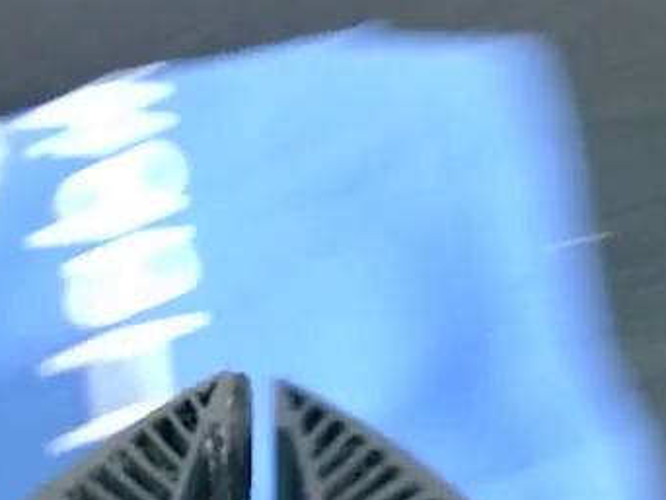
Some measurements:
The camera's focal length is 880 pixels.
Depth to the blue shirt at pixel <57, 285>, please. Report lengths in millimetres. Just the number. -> 184
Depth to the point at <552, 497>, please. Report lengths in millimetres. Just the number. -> 181
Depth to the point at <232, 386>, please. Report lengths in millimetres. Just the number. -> 129
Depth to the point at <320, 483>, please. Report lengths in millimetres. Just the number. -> 105
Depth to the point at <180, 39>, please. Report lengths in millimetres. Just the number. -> 209
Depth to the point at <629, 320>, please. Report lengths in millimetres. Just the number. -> 197
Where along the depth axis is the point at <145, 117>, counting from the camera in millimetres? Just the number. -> 200
